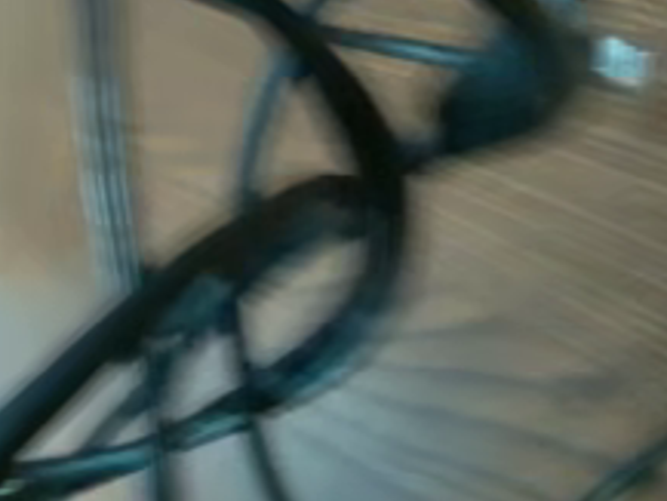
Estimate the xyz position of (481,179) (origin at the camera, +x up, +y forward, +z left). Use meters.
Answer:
(0.023, 0.321, -0.047)

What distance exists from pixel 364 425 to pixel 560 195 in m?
0.115

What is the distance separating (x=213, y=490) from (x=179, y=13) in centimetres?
25.6

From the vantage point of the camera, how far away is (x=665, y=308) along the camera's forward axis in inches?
10.07

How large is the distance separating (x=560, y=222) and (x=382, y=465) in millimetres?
110

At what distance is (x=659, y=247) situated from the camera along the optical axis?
260mm

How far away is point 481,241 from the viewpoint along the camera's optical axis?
0.317 metres

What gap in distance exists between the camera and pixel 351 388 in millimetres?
364

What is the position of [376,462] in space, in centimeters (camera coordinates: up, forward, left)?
(-7.3, 34.6, -1.5)

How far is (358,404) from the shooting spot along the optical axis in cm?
36.1

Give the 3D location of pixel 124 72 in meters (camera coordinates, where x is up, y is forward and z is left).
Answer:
(0.108, 0.601, 0.126)

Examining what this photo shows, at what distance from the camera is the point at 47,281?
670mm

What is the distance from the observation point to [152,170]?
1.787 ft

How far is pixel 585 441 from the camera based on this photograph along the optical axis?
272mm

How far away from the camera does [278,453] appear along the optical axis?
15.74 inches
